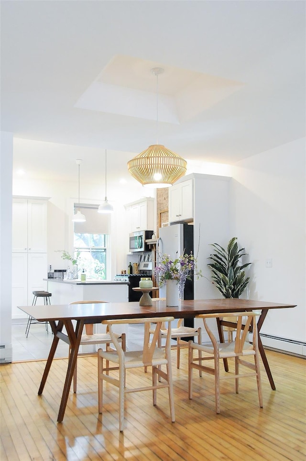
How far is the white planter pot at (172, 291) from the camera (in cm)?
380.5
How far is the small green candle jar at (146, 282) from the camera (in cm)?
381.1
